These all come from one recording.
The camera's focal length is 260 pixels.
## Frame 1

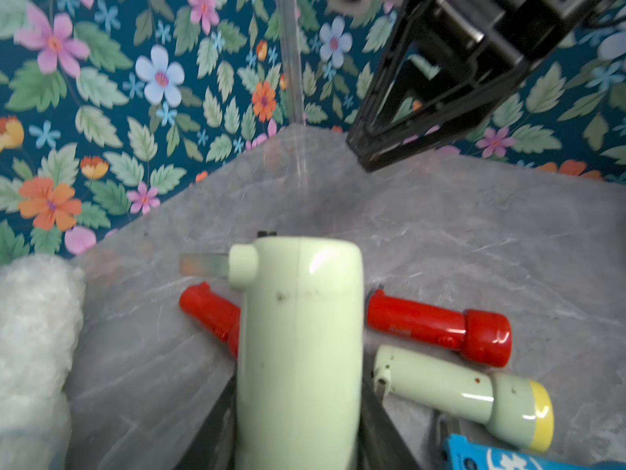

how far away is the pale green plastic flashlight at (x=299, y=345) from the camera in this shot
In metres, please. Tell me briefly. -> Roughly 0.068 metres from the viewpoint.
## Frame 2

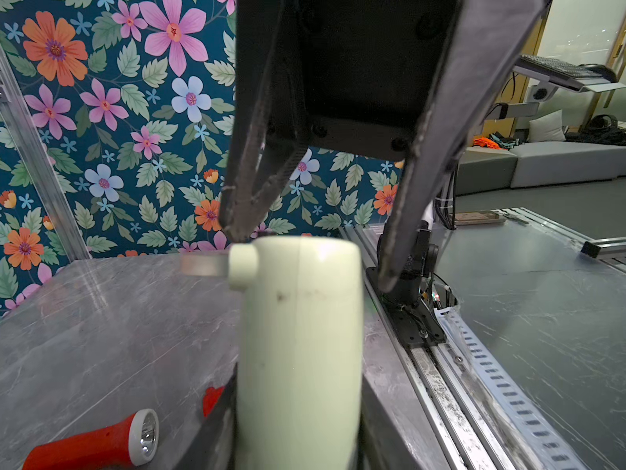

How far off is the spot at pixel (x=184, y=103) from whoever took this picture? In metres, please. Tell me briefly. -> 0.587 metres.
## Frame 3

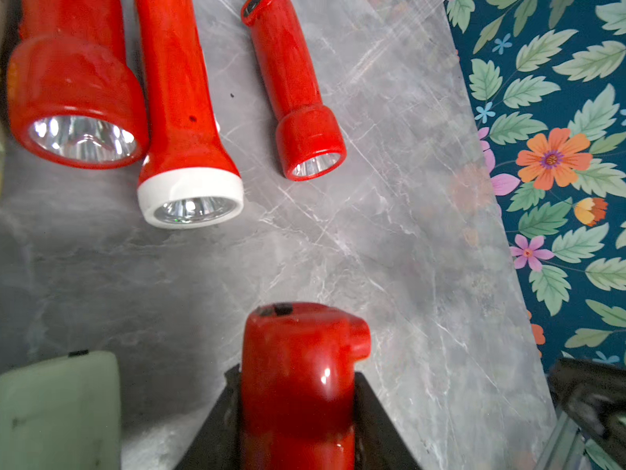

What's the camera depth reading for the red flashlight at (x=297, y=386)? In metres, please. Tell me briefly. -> Around 0.067 metres.
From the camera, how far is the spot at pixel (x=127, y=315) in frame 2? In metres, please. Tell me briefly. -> That's 0.498 metres.
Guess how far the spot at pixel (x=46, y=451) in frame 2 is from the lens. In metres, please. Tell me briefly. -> Roughly 0.258 metres.
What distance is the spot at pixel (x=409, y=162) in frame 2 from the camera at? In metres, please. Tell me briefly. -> That's 0.080 metres.
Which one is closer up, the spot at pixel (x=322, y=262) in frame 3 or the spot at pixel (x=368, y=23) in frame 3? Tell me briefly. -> The spot at pixel (x=322, y=262) in frame 3, I think.
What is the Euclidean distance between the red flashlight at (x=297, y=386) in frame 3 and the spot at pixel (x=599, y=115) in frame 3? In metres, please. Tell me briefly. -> Around 0.564 metres, point to point.
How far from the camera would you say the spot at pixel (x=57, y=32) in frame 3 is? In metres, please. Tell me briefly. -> The depth is 0.095 metres.
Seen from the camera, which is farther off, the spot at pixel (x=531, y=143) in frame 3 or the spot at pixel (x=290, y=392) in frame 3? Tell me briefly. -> That's the spot at pixel (x=531, y=143) in frame 3.
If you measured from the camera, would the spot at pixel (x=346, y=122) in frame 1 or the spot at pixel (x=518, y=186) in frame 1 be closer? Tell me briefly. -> The spot at pixel (x=518, y=186) in frame 1 is nearer the lens.
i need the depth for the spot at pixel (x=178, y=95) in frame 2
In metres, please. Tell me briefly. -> It's about 0.580 metres away.
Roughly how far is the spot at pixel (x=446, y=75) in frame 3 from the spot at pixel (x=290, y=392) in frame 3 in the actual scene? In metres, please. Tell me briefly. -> About 0.502 metres, straight-line.
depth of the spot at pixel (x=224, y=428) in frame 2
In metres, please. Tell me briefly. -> Approximately 0.068 metres.
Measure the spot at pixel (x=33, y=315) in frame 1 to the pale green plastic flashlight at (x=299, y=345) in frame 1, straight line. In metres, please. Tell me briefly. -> It comes to 0.271 metres.
